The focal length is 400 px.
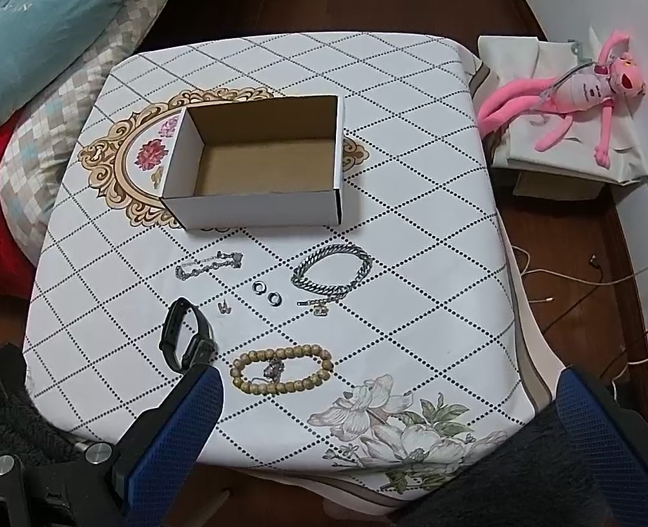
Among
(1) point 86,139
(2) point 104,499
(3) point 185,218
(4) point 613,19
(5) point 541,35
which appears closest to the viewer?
(2) point 104,499

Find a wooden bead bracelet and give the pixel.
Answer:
(282, 370)

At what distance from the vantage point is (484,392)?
34.5cm

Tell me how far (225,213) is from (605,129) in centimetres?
81.2

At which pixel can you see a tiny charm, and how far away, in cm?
[225, 306], 40.1 cm

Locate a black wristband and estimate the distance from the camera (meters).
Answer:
(187, 334), 0.394 meters

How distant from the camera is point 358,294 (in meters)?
0.40

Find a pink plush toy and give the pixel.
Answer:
(574, 98)

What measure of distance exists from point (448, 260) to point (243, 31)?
1.24 meters

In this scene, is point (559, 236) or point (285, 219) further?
point (559, 236)

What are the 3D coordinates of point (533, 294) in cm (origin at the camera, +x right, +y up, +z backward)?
(47.5, -7.4, -82.1)

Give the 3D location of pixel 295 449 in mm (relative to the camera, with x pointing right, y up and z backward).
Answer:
(-32, -174, -346)

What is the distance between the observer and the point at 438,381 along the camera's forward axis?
0.36 m

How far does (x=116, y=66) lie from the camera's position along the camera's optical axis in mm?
567

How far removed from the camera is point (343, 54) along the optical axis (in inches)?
20.55

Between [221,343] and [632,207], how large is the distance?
0.90 m

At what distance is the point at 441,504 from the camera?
0.30m

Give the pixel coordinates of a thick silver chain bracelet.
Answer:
[332,269]

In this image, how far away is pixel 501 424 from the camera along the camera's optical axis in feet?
1.09

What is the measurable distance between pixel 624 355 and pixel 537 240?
14.33 inches

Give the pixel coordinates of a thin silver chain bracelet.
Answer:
[219,262]

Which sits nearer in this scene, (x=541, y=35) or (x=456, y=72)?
(x=456, y=72)

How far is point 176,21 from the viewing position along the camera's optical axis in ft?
4.23
